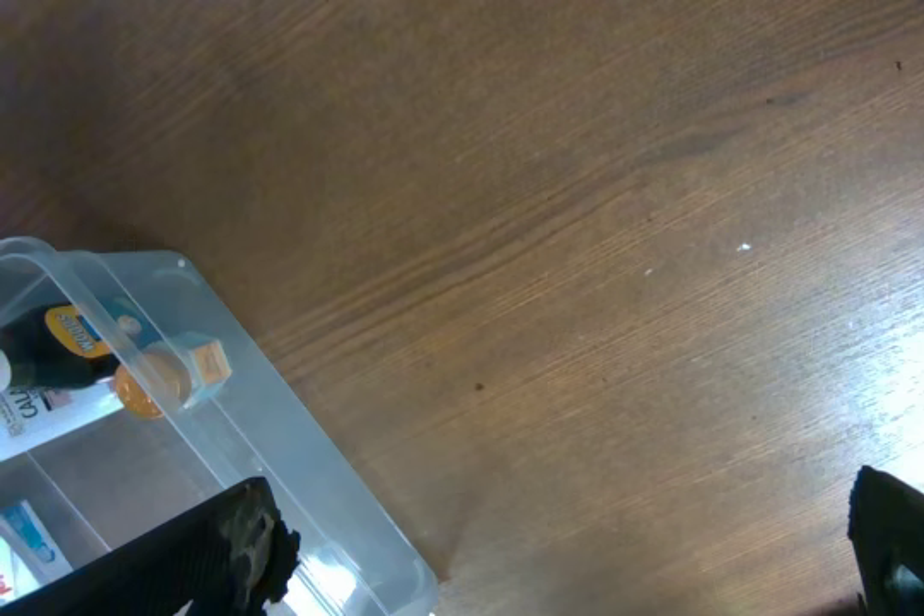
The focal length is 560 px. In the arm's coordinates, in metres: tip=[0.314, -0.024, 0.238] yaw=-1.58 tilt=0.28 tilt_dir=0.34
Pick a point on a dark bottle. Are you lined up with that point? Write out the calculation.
Dark bottle: at (55, 353)
Where the gripper would land: (584, 295)
Error right in the picture ≈ -0.290 m
Error up in the picture ≈ -0.028 m
Picture right, in the arm's axes = (cos(yaw), sin(yaw)) = (cos(-1.58), sin(-1.58)) = (-0.009, -1.000)
Picture up, in the arm's axes = (-sin(yaw), cos(yaw)) = (1.000, -0.009)
Move = error right × picture right + error up × picture up = -0.290 × (-0.009, -1.000) + (-0.028) × (1.000, -0.009) = (-0.025, 0.290) m
Goal = tip + move = (0.314, -0.024) + (-0.025, 0.290) = (0.289, 0.266) m
Length of the move = √((-0.025)² + 0.290²) = 0.291 m
Lined up (within 0.02 m)? 0.291 ≥ 0.02, so no
